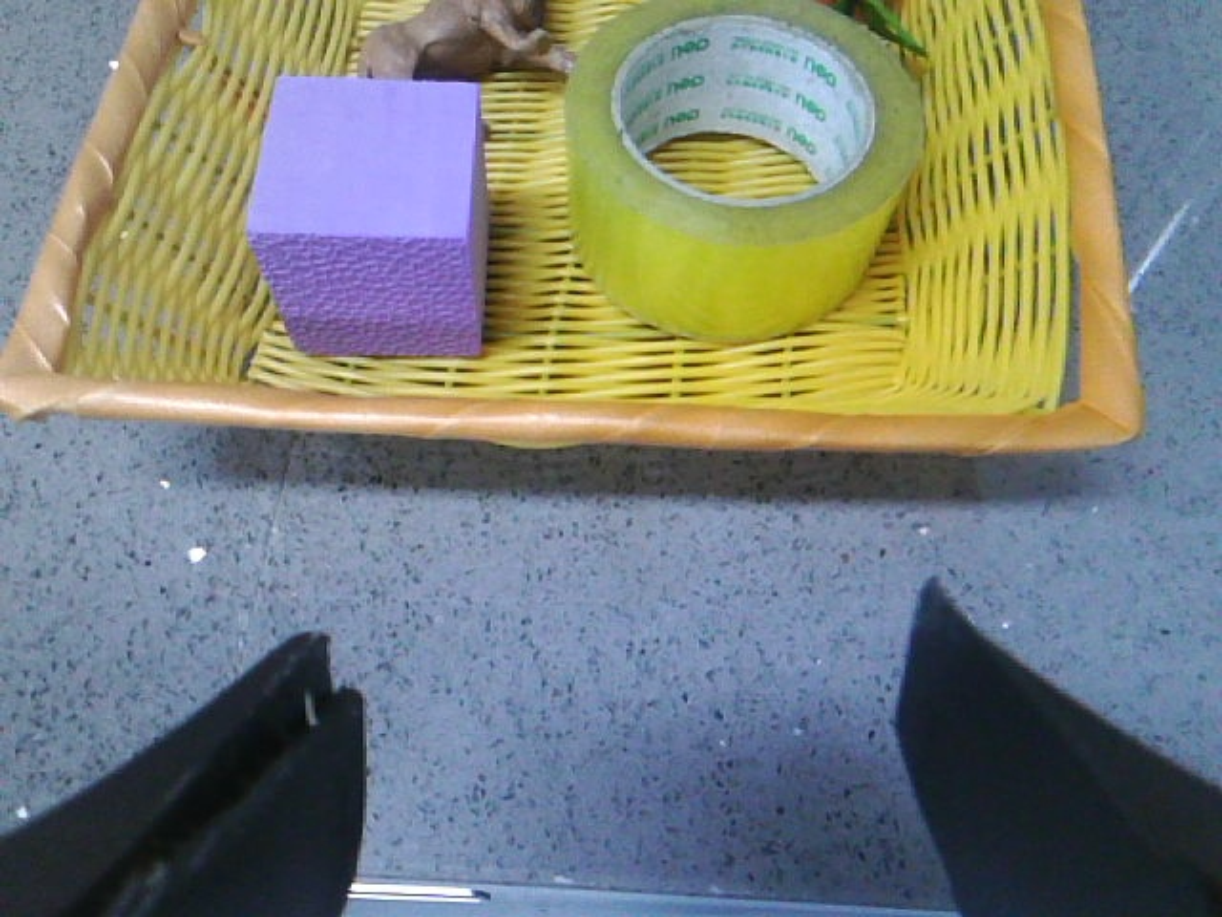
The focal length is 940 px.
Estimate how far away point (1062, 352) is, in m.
0.255
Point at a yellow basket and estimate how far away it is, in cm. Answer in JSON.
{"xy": [575, 411], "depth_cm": 23.4}
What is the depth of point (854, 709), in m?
0.264
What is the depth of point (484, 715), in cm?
26.4
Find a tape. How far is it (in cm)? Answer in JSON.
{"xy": [747, 165], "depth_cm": 35.1}
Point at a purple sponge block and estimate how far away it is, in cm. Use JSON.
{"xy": [369, 214], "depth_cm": 25.5}
